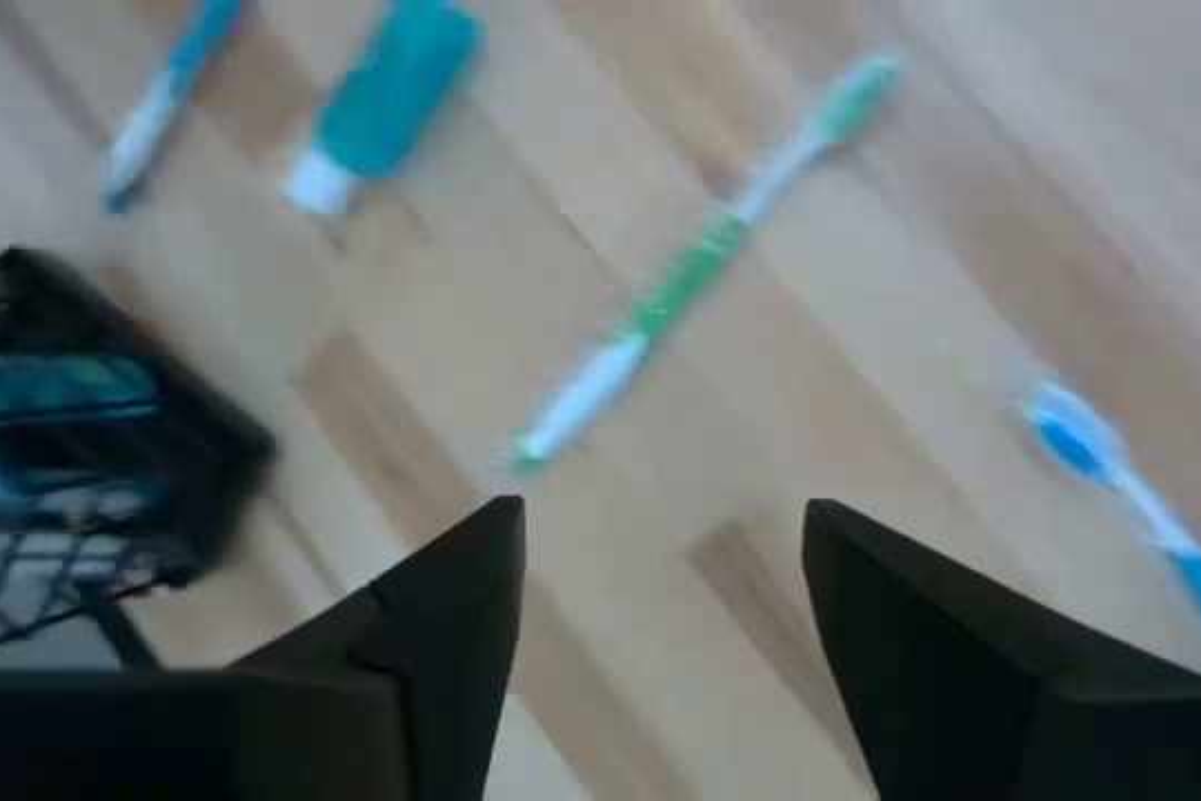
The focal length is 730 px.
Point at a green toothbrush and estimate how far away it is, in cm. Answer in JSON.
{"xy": [855, 99], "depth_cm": 23.2}
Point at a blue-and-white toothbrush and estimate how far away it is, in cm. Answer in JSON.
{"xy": [1082, 441], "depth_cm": 21.3}
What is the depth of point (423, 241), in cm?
27.8
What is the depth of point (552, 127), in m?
0.261
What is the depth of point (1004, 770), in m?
0.062
